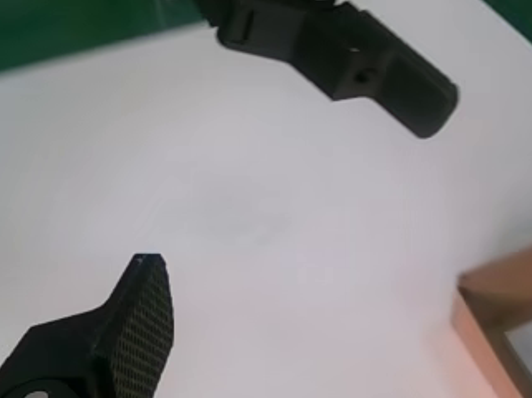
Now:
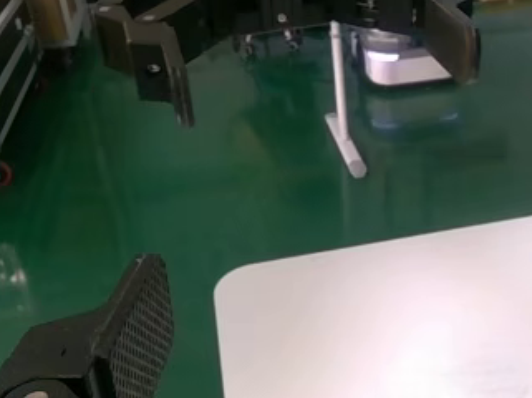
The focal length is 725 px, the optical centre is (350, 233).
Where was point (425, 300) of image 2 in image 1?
[168, 117]
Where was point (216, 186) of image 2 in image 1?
[1, 22]
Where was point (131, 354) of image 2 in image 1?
on the gripper
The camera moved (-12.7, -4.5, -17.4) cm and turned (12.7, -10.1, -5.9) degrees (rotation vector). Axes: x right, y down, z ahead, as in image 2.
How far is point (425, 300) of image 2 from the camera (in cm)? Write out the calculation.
Match in image 1: (168, 117)
Lens distortion: small
Without the rotation = (168, 117) rotated by (-12.7, 10.1, 5.9) degrees = (305, 269)
Shift in x = 305 - 425 = -120 px
Pixels from centre = 305 - 350 = -45 px
Depth = (focal length * move right - pixels from centre * move ahead) / shift = (725 * (-12.7) - (-45) * (-17.4)) / (-120) = (-9207.5 - 783) / (-120) = -9990.5 / (-120) = 83.3 cm
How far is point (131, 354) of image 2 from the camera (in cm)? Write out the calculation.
Match in image 1: it moves with the camera, so can't triangulate
Estimated depth ≈ 12.3 cm
